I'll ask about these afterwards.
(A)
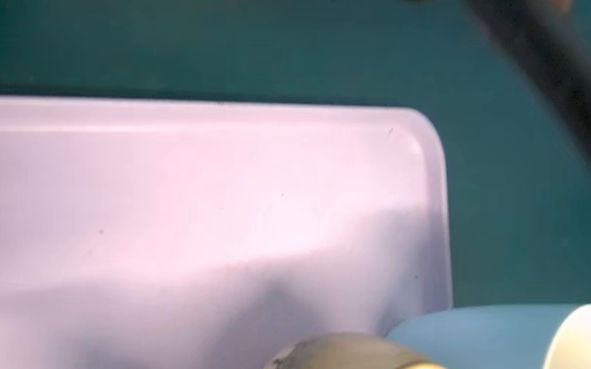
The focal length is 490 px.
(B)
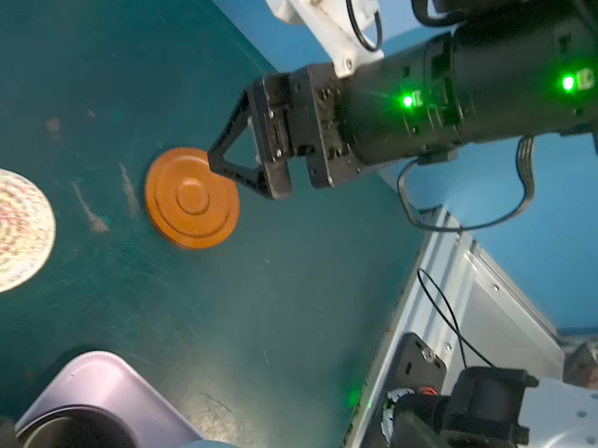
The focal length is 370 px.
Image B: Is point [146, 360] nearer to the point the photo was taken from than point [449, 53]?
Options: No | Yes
No
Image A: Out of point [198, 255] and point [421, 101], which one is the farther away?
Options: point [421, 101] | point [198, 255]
point [421, 101]
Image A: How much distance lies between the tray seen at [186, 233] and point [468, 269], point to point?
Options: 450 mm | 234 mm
234 mm
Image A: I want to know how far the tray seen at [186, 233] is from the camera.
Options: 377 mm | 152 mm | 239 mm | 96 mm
239 mm
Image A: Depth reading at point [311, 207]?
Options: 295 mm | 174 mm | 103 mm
295 mm
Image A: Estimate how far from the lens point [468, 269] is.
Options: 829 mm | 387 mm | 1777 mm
387 mm
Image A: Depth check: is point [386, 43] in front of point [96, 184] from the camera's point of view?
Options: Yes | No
No
